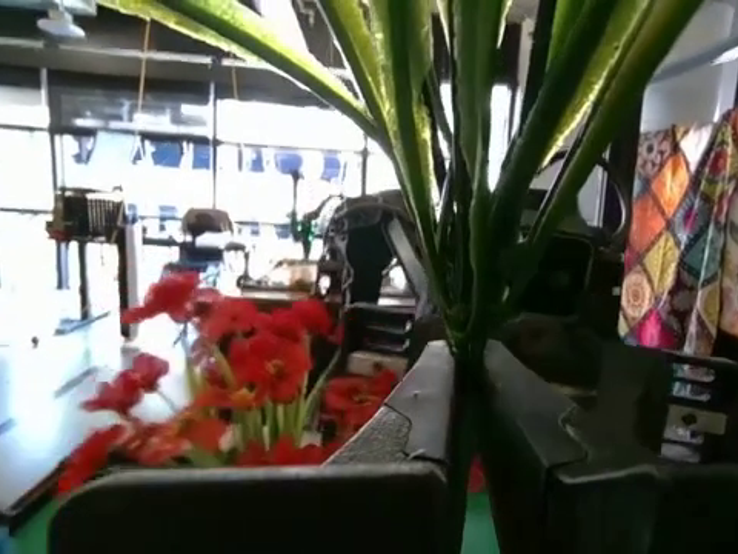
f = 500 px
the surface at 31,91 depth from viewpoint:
4.15 m.
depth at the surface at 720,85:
3.69 m.
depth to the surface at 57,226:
3.75 m.
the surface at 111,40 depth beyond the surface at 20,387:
1.08 m.
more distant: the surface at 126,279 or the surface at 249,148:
The surface at 249,148.
